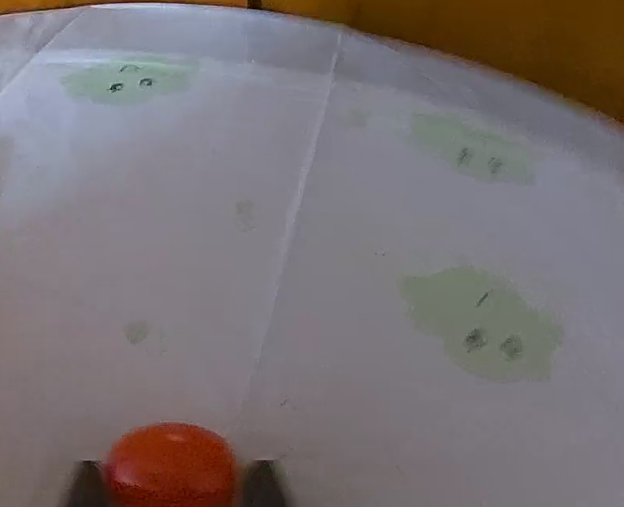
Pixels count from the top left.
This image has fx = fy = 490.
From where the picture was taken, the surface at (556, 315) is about 7 inches away.
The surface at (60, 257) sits 6 inches from the camera.
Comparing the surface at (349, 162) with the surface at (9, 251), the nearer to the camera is the surface at (9, 251).
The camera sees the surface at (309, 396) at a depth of 5 inches.
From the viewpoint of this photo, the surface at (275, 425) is 5 inches away.
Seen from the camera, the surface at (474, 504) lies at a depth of 5 inches.
